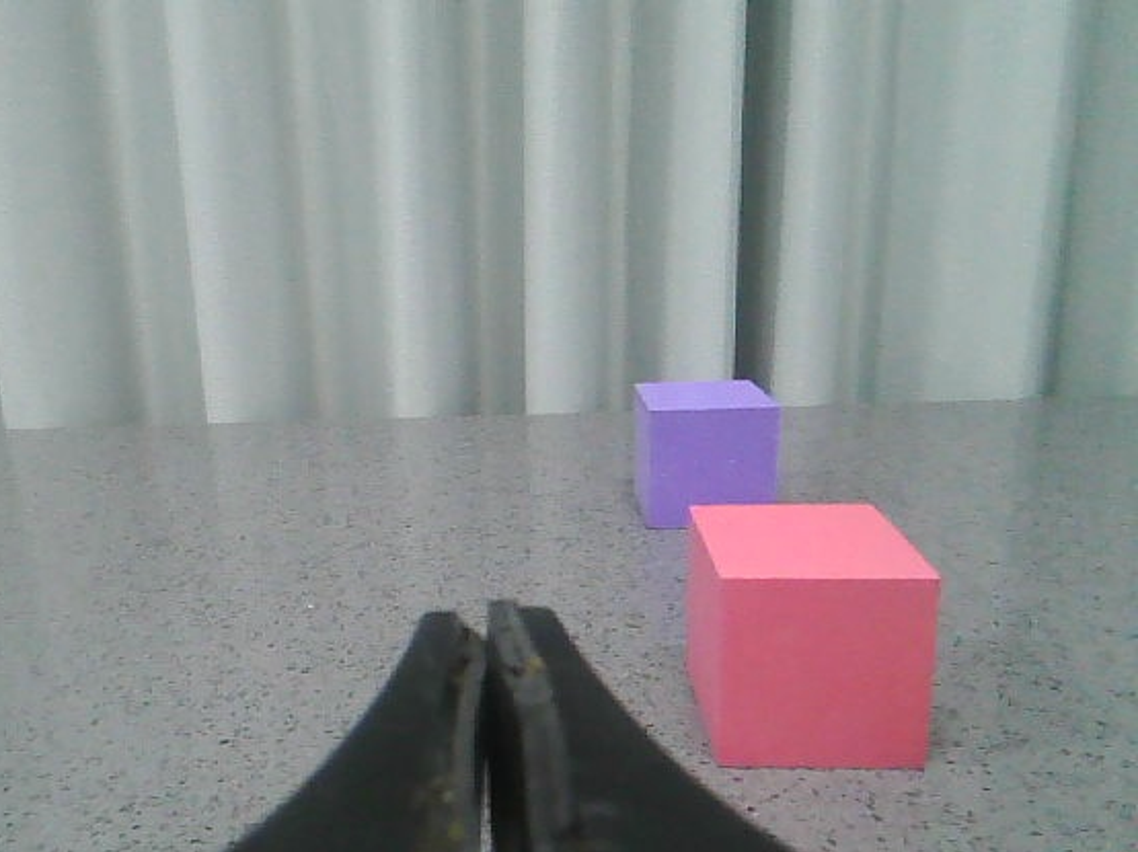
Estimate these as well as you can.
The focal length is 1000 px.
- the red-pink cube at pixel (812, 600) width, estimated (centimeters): 7.5
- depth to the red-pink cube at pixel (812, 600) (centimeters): 28.2
